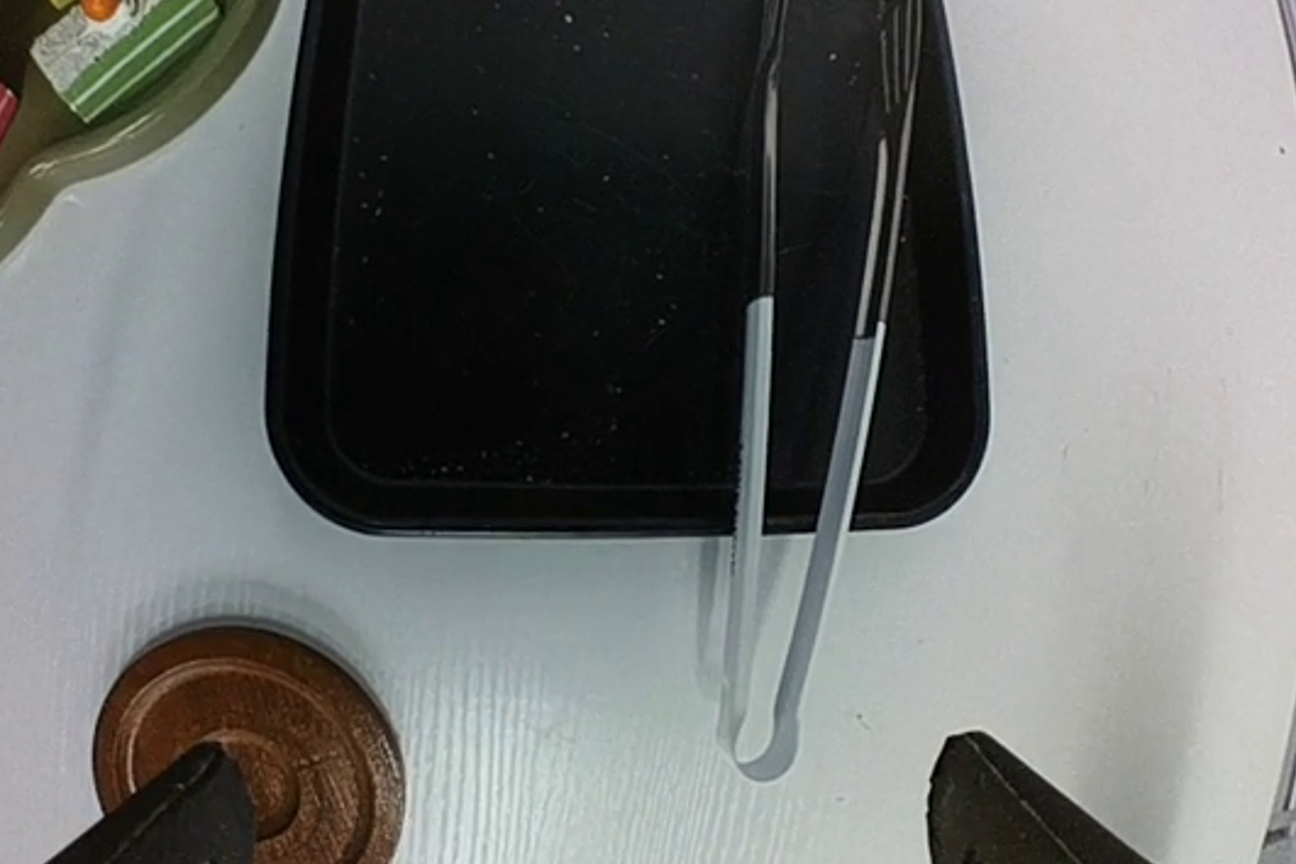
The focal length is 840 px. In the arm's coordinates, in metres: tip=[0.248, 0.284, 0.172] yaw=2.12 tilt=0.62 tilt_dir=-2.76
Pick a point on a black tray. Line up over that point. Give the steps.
Black tray: pixel (565, 445)
Going straight down, the gripper lands at: (527, 614)
Error right in the picture ~ 0.013 m
Error up in the picture ~ 0.055 m
Picture right, in the arm's axes = (cos(yaw), sin(yaw)) = (cos(2.12), sin(2.12)) = (-0.522, 0.853)
Picture up, in the arm's axes = (-sin(yaw), cos(yaw)) = (-0.853, -0.522)
Move = error right * picture right + error up * picture up = 0.013 * (-0.522, 0.853) + 0.055 * (-0.853, -0.522) = (-0.054, -0.018) m
Goal = tip + move = (0.248, 0.284) + (-0.054, -0.018) = (0.194, 0.266) m
Length of the move = sqrt((-0.054)**2 + (-0.018)**2) = 0.057 m
Already lined up (within 0.02 m)? 0.057 >= 0.02, so no
